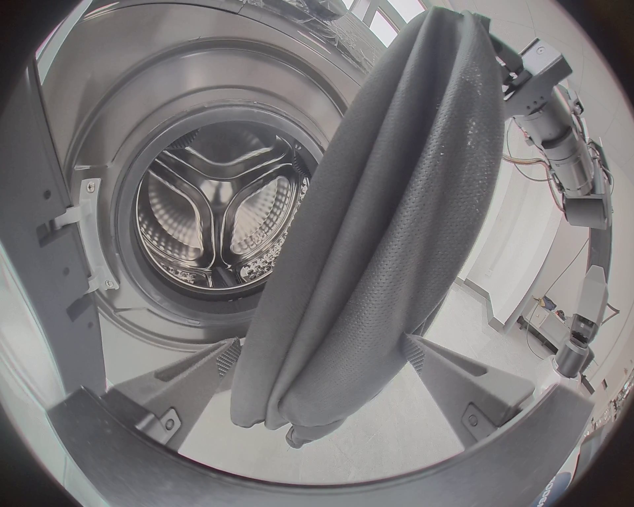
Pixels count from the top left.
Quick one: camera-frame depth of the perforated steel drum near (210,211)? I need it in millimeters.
407 mm.
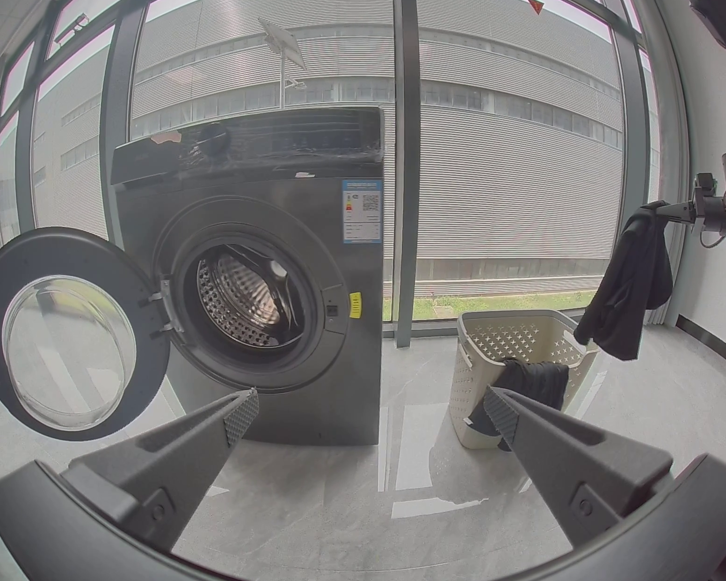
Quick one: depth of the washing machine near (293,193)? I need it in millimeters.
381 mm.
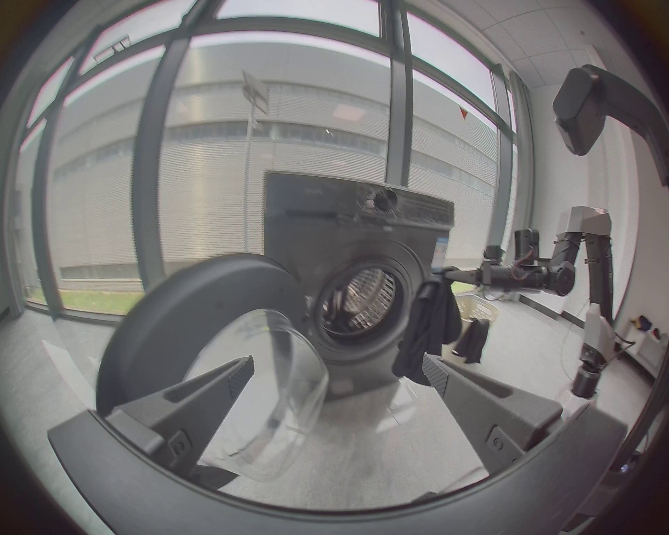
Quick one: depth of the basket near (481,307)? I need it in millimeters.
922 mm.
